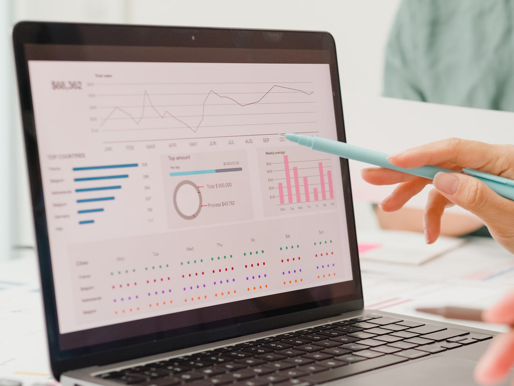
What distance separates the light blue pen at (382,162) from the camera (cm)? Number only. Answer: 64.6
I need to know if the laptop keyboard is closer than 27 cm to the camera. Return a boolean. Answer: false
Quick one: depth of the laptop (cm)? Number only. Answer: 61.5
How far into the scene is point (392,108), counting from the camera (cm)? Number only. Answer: 86.2
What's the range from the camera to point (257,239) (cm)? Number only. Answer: 63.3
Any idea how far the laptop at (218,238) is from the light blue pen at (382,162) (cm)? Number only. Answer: 11.5
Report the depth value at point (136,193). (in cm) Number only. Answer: 58.5
